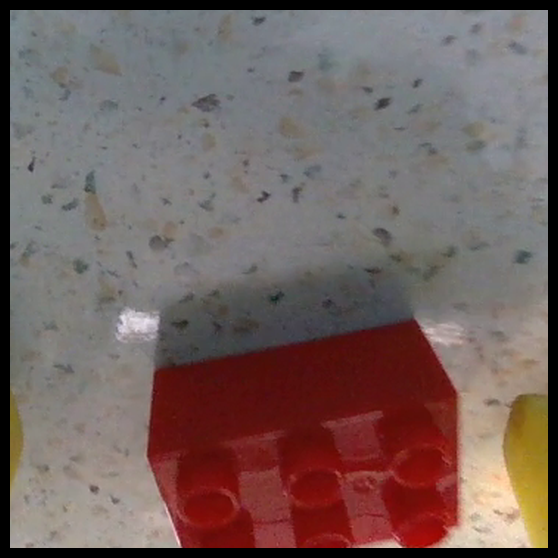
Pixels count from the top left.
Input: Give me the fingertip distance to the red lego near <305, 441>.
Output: 10 mm
